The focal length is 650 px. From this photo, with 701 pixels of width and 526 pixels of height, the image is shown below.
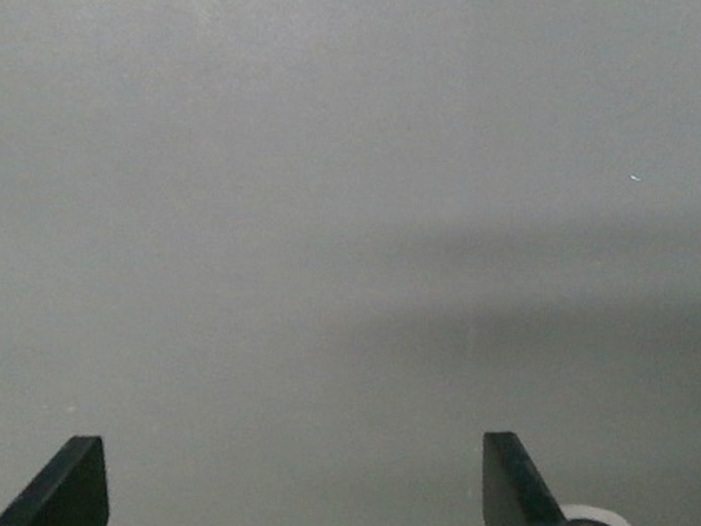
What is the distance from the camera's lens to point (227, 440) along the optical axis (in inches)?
24.23

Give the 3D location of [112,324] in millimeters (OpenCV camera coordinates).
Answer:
(-217, 56, 587)

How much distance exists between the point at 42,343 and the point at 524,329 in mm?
439

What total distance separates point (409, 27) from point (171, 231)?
26.5 centimetres

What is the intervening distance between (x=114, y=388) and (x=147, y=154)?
0.223 meters

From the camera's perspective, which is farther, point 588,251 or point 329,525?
point 329,525

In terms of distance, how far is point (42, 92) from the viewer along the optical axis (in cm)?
53.1

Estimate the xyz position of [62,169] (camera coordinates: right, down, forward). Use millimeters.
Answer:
(-249, -81, 548)

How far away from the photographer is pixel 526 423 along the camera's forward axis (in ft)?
1.975

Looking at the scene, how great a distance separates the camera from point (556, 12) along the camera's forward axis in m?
0.503

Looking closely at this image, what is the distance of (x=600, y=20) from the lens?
0.504m

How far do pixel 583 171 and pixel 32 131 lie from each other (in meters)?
0.466

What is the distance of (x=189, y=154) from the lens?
54.2cm

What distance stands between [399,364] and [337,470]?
12.2 cm

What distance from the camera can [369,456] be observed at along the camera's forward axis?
61.6cm

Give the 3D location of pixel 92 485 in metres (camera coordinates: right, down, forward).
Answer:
(-0.058, 0.050, 0.146)

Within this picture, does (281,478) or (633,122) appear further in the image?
(281,478)

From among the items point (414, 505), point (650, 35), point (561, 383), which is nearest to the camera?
point (650, 35)

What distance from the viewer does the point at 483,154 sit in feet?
1.756

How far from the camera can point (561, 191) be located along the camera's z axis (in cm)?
54.2

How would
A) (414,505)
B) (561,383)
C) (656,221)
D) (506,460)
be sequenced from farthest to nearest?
(414,505)
(561,383)
(656,221)
(506,460)

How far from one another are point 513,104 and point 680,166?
14.9cm

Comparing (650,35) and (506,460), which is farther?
(650,35)
